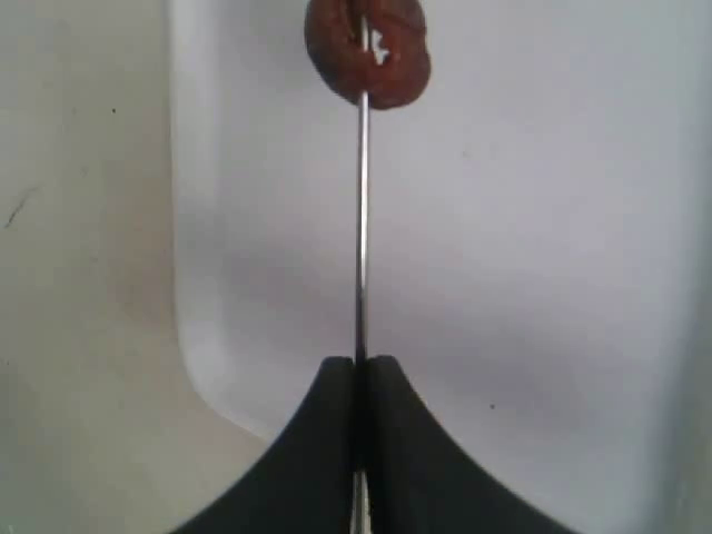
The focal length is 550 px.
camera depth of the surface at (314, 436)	0.084 meters
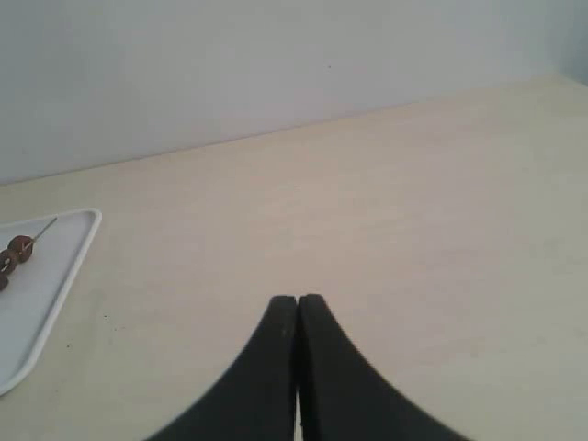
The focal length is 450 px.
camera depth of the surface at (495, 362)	0.296 meters
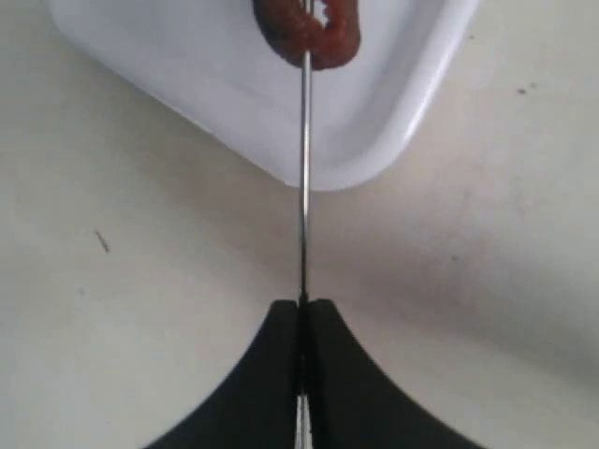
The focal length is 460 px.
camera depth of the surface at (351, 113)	0.133 meters
